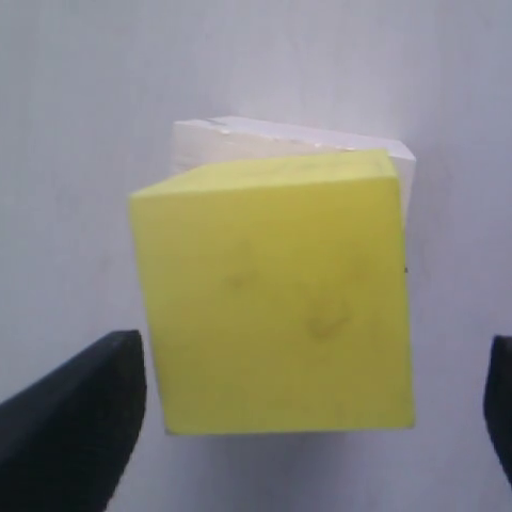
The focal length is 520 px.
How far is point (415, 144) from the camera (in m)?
0.240
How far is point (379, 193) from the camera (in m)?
0.108
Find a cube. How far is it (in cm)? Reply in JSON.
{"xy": [271, 258], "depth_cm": 11.2}
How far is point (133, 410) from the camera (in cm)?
11.3
